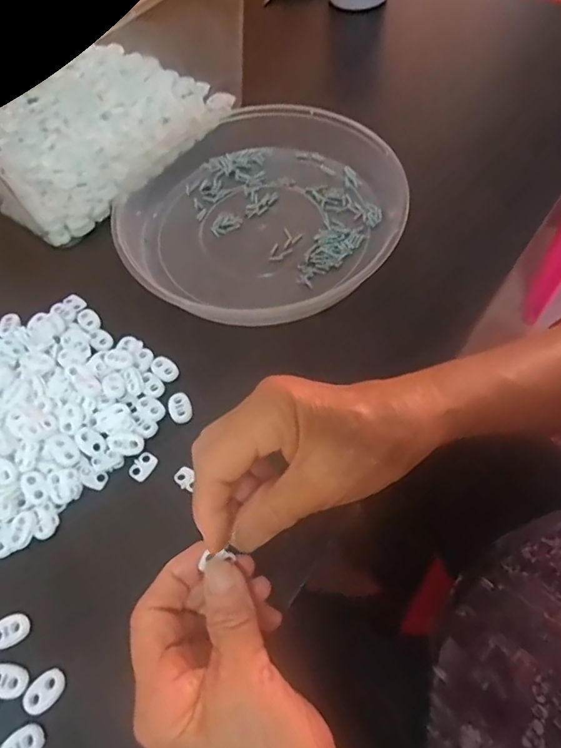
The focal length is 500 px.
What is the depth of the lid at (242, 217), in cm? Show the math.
Endpoints: (110, 217), (408, 215)
Physical size ≈ 25.5 cm
Size in pixels = sqrt((408 - 110)^2 + (217 - 215)^2) = 298 px
Distance = focal length * physical size / size in pixels = 500 * 25.5 / 298 = 42.8 cm
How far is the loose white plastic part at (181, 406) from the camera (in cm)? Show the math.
Endpoints: (180, 392), (180, 424)
Physical size ≈ 2.2 cm
Size in pixels = 424 - 392 = 32 px
Distance = focal length * physical size / size in pixels = 500 * 2.2 / 32 = 34.4 cm
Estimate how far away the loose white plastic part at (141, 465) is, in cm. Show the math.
Endpoints: (152, 454), (133, 479)
Physical size ≈ 2.1 cm
Size in pixels = sqrt((152 - 133)^2 + (479 - 454)^2) = 31 px
Distance = focal length * physical size / size in pixels = 500 * 2.1 / 31 = 33.9 cm
